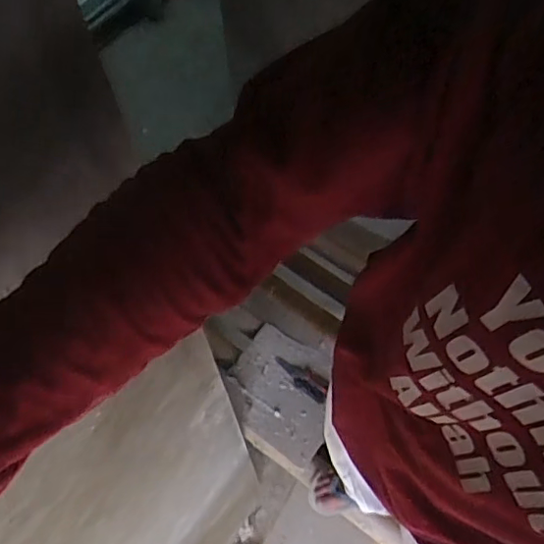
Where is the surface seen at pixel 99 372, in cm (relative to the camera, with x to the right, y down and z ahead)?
(-9.9, 5.8, 31.7)

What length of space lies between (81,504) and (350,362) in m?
0.425

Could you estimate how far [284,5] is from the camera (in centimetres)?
40.8

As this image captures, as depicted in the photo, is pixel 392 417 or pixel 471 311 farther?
pixel 392 417

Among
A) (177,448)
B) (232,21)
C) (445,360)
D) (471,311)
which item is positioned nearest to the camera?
(471,311)

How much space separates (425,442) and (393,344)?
0.345ft

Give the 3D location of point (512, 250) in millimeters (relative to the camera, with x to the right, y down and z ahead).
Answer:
(117, -10, 267)

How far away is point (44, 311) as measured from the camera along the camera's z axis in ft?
0.966

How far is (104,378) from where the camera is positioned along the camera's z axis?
0.324 m

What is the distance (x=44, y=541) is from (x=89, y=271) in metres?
0.531

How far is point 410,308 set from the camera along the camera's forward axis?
385 mm

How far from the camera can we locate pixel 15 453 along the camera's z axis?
0.938 feet

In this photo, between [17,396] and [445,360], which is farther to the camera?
[445,360]

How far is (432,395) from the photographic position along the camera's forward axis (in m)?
0.392

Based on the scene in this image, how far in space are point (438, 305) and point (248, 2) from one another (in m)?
0.248

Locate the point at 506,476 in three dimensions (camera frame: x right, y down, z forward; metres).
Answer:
(0.159, 0.139, 0.374)

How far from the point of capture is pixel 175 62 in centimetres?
41.7

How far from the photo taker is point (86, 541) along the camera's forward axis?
0.812 meters

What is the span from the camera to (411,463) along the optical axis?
519 millimetres

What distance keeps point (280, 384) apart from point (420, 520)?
1.044 meters

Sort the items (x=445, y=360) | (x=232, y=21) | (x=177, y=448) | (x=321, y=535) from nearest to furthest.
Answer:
(x=445, y=360)
(x=232, y=21)
(x=177, y=448)
(x=321, y=535)

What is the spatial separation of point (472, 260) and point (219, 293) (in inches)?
6.17

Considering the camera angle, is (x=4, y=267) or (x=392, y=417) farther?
(x=392, y=417)
